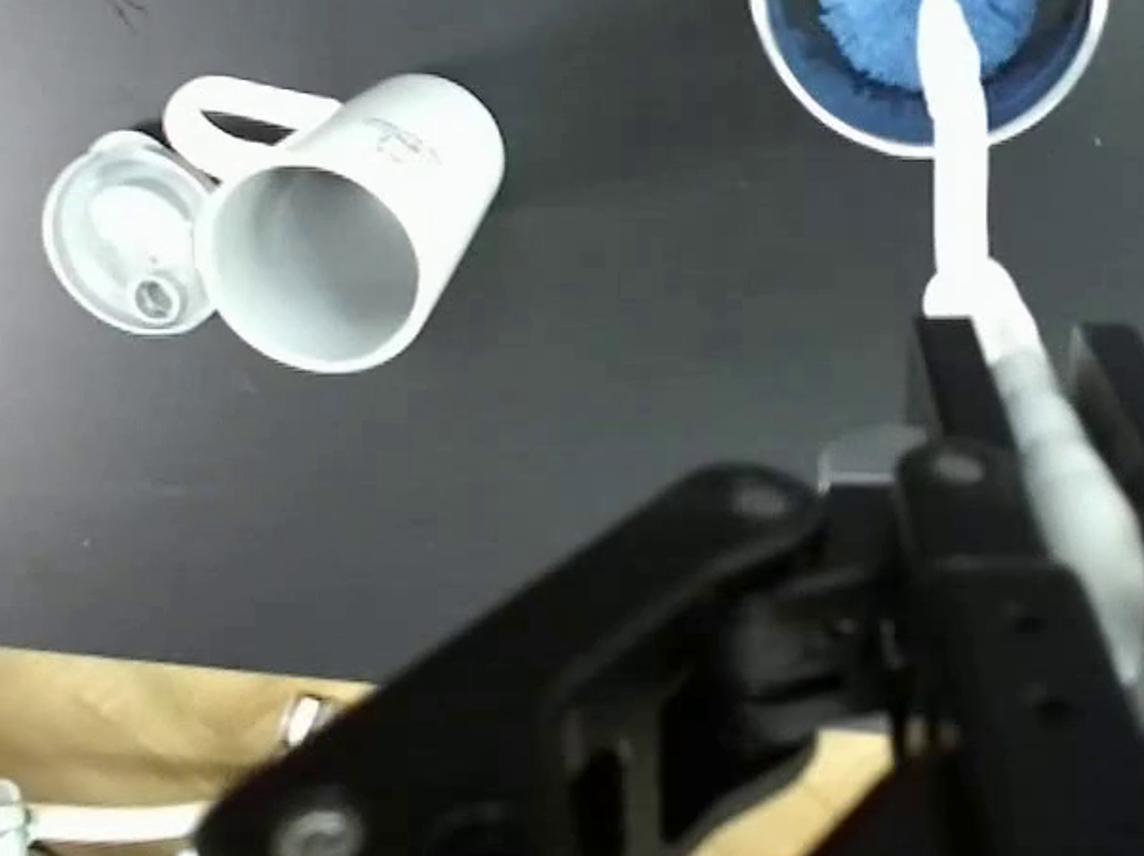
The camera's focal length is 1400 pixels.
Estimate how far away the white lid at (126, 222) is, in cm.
65.1
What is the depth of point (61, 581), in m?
0.734
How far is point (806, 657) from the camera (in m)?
0.121
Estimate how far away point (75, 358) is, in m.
0.674
